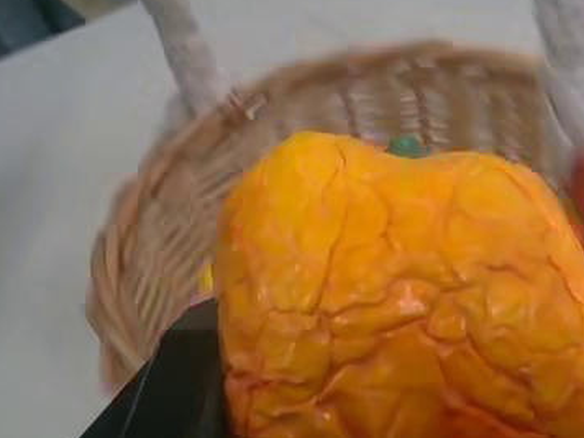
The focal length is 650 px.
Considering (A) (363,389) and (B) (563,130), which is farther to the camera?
(B) (563,130)

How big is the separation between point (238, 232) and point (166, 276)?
18.8cm

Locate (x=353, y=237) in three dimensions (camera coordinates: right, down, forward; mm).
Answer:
(6, 2, 68)

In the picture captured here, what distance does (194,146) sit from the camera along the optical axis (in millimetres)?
274

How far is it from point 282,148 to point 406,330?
0.094 feet

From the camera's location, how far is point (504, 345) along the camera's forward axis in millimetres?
61

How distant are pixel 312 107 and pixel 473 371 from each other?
0.253 m

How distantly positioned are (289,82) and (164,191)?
0.077 m

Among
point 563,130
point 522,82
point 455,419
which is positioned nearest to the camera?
point 455,419

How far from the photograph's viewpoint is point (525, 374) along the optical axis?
2.41 inches

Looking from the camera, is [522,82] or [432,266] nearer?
[432,266]

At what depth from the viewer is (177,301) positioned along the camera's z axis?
256 mm

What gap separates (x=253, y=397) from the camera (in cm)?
6.5

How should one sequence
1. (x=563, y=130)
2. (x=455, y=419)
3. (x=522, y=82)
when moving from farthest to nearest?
(x=522, y=82), (x=563, y=130), (x=455, y=419)

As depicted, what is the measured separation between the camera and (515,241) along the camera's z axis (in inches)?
2.61

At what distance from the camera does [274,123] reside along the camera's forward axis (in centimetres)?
30.1

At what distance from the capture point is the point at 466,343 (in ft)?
0.202

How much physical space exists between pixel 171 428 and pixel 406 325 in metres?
0.024

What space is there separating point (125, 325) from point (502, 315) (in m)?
0.158

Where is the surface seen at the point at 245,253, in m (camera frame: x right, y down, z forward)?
(-0.005, 0.004, 0.071)

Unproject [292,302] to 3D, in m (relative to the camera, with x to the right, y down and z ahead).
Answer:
(0.000, 0.008, 0.065)

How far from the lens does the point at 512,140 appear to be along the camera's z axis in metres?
0.304
